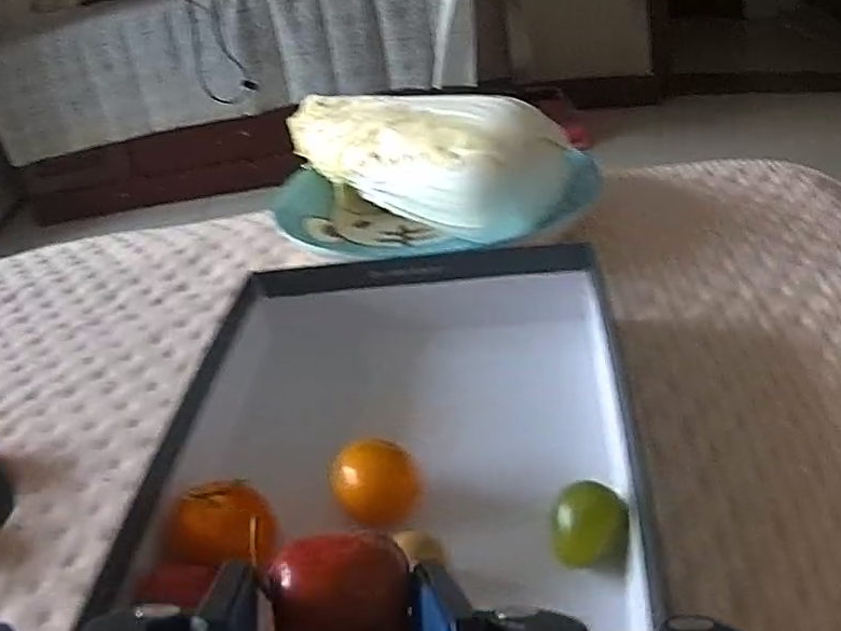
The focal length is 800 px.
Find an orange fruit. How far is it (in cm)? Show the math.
Pixel: (374, 480)
Edge pixels: (330, 484), (423, 484)
Apparent span = 423 - 330 = 93 px
Actual span ≈ 3.4 cm
Distance from the camera = focal length · actual span / apparent span = 800 · 3.4 / 93 = 29.2 cm
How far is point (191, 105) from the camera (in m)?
1.767
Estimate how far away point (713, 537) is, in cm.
26.1
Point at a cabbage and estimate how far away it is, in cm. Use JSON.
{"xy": [431, 167], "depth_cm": 43.4}
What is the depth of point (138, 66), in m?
1.723
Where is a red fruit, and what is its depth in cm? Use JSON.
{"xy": [340, 609], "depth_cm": 12.4}
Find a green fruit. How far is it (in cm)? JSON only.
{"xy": [590, 523], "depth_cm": 25.1}
